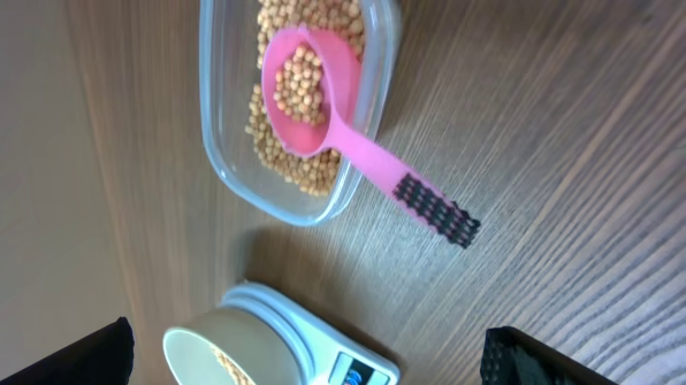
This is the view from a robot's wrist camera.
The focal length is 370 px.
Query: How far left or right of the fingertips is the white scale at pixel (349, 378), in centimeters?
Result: For the fingers to line up with the white scale at pixel (349, 378), the hand should shift 3.6 centimeters right.
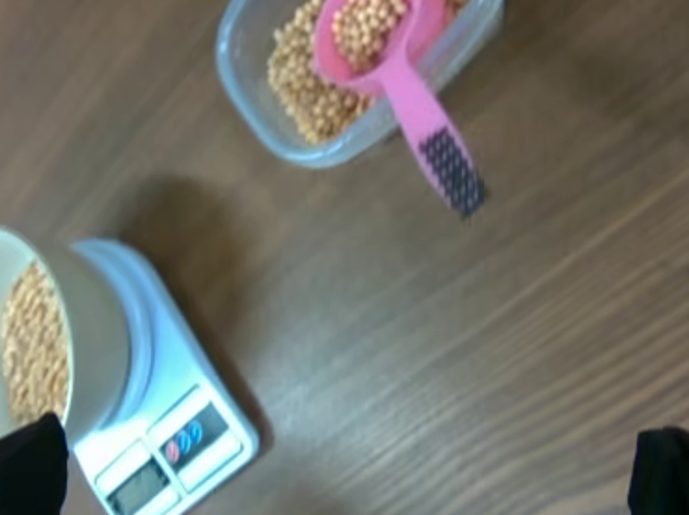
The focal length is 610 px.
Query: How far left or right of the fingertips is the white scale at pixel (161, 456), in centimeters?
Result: For the fingers to line up with the white scale at pixel (161, 456), the hand should shift 14.4 centimeters left.
